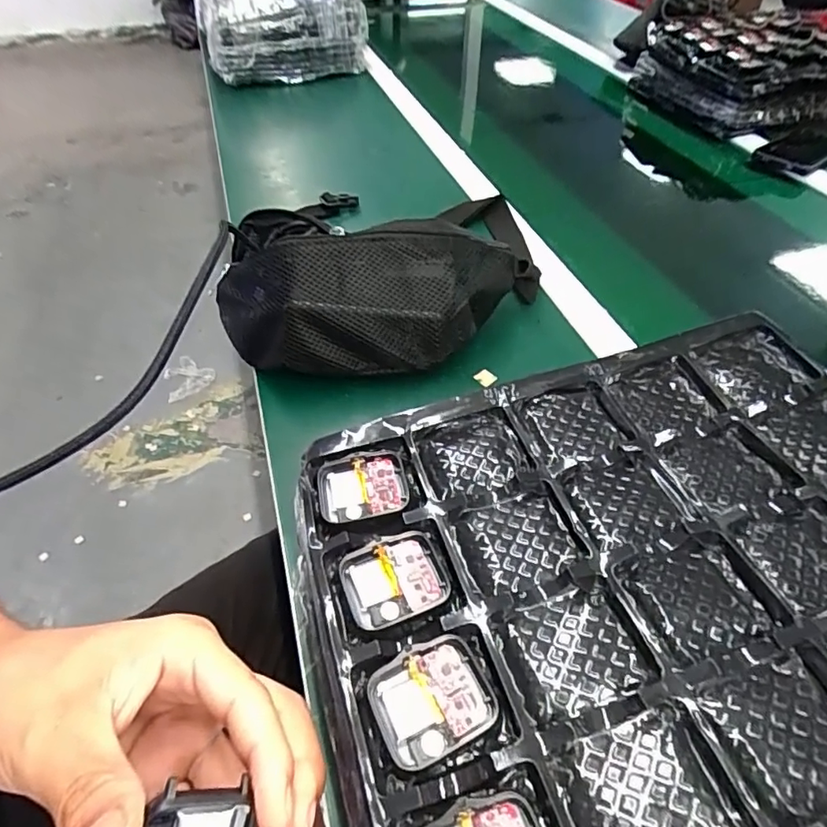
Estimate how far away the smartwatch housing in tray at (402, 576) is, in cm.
23.1
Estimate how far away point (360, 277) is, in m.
0.412
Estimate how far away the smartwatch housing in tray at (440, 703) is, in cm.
20.0
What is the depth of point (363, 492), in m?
0.258
